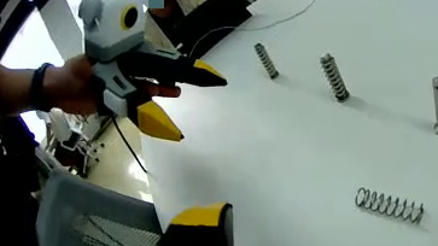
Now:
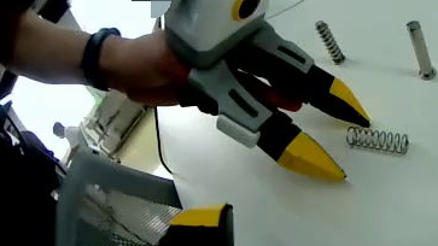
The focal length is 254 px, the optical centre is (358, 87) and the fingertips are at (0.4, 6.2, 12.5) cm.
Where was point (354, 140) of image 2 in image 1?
[363, 202]
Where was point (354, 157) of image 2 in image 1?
[363, 219]
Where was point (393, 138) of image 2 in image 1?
[407, 205]
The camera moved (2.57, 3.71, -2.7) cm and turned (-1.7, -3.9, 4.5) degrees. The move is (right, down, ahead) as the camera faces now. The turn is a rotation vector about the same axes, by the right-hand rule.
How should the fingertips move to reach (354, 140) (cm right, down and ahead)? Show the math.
In image 1: (363, 202)
Lens distortion: too large to triangulate
Estimated depth ≈ 20.7 cm
Right of the camera = (x - centre x) · depth / focal length = (354 - 358) · 20.7 / 254 = -0.3 cm
Down from the camera = (y - centre y) · depth / focal length = (140 - 87) · 20.7 / 254 = 4.3 cm
Offset = (right, down, depth) - fingertips = (-0.3, 4.3, 20.7) - (0.4, 6.2, 12.5) = (-0.7, -1.9, 8.2) cm
Between the fingers? no
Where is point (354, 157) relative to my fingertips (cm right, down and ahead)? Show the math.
In image 1: (363, 219)
Lens distortion: too large to triangulate
Estimated depth ≈ 20.2 cm
Right of the camera ≈ -0.4 cm
Down from the camera ≈ 5.7 cm
Offset = (right, down, depth) - fingertips = (-0.4, 5.7, 20.2) - (0.4, 6.2, 12.5) = (-0.8, -0.5, 7.7) cm
Between the fingers? no
